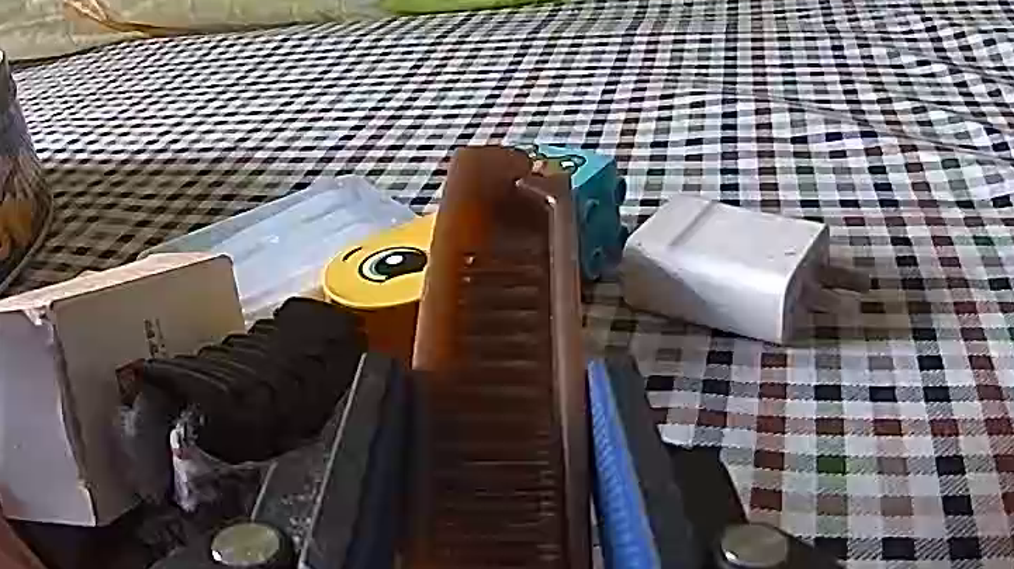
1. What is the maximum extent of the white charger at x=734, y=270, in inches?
Roughly 1.9 inches at its longest.
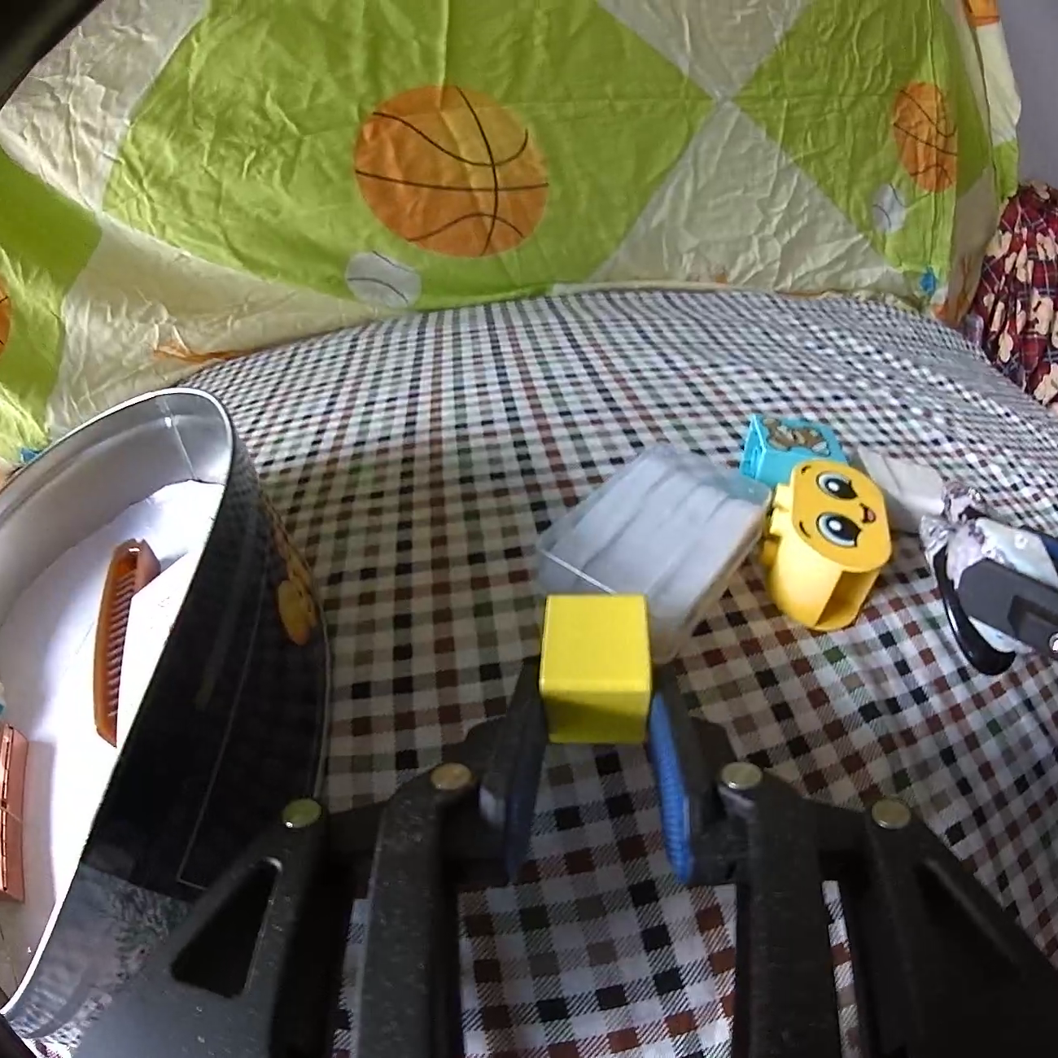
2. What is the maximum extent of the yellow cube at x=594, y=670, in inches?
Roughly 1.4 inches at its longest.
